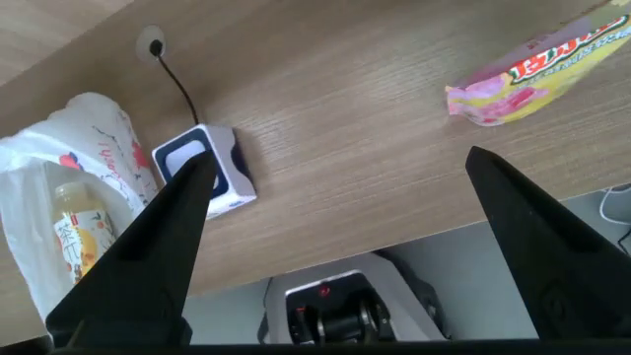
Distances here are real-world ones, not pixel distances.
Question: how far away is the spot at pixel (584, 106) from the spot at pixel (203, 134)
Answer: 43.7 cm.

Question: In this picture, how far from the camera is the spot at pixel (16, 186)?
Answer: 47.5 cm.

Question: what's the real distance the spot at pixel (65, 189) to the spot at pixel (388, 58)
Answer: 52.7 cm.

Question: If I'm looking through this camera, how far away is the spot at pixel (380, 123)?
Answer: 40.8 cm.

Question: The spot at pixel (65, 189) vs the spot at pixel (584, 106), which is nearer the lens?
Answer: The spot at pixel (584, 106).

